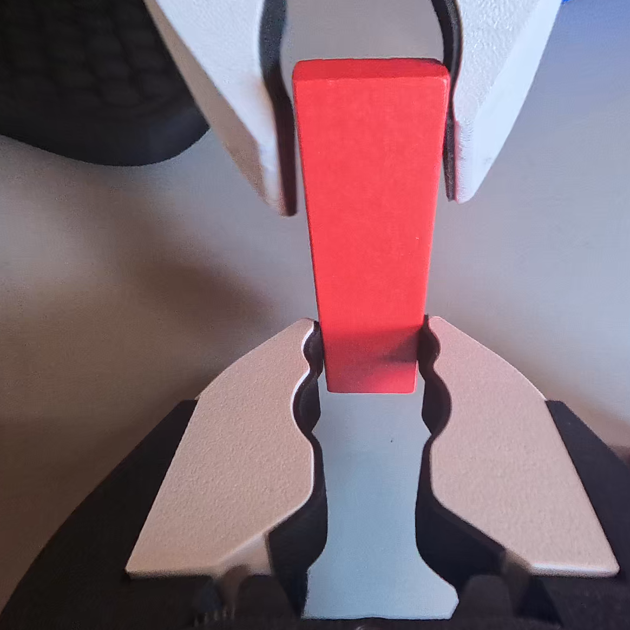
Input: need distance the point at (x=465, y=131) to the point at (x=415, y=417)
In centimetres, please. Just the number.
Output: 11.7
Input: The point at (x=354, y=113) or the point at (x=31, y=104): which one is farther away from the camera?
Output: point at (x=31, y=104)
Input: Give me the depth of the point at (x=415, y=417). In centimetres, please. Just the number.
Output: 17.3
Input: How far off is the point at (x=603, y=205) from whoever took this picture, in centimetres? Just the number.
Output: 21.1
Input: Depth to the point at (x=130, y=181), please. In centimetres, please. Just the number.
Output: 22.5
Input: What is the distance between the camera and the point at (x=465, y=131), in centimetres? Just the number.
Output: 9.0
Input: Is distance camera to the point at (x=582, y=350) smaller than 26 centimeters?
Output: Yes.
Input: How far off is the point at (x=130, y=181) from the point at (x=31, y=104), in centimetres? Just the number.
Output: 4.7
